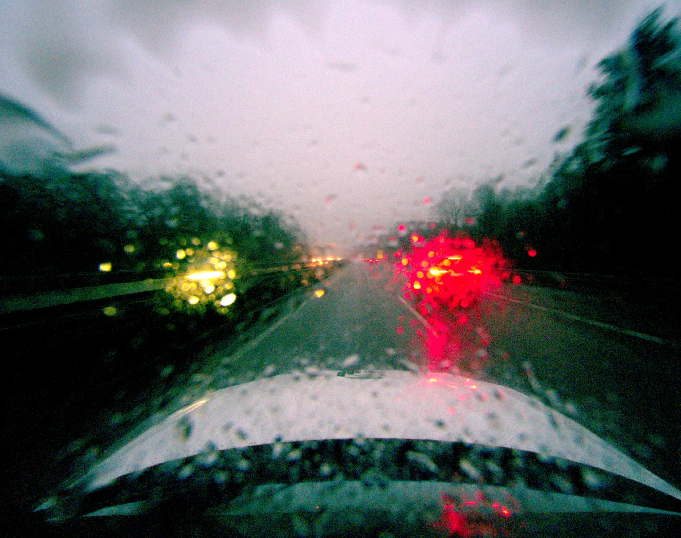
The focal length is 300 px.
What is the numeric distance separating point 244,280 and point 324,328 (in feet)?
16.1

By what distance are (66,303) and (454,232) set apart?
883 centimetres

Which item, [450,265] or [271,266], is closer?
[450,265]

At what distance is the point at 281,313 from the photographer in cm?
852

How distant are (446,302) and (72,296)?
828 centimetres

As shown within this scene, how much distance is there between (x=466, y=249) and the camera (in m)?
8.79

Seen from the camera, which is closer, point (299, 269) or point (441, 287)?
point (441, 287)

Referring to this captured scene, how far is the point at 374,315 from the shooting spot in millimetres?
8172

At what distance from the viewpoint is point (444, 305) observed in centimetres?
885

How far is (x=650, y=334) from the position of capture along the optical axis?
5355 mm

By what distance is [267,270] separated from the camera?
551 inches

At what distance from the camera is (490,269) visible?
8.64 metres

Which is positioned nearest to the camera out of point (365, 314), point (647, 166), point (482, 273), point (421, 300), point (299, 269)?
point (365, 314)

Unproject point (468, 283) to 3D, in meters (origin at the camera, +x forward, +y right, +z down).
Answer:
(8.73, 3.83, 0.43)

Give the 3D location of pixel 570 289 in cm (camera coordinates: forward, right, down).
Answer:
(1276, 1023, 90)

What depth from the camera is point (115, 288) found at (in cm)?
504

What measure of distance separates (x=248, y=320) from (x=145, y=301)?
8.73ft

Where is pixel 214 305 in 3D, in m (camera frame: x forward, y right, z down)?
(8.57, -3.49, 1.00)

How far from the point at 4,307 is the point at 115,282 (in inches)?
52.3

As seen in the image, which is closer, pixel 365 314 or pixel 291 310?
pixel 365 314

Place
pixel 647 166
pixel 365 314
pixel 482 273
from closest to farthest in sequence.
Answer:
pixel 365 314 → pixel 482 273 → pixel 647 166

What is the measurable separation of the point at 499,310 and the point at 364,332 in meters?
4.62

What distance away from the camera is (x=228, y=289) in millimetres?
8708
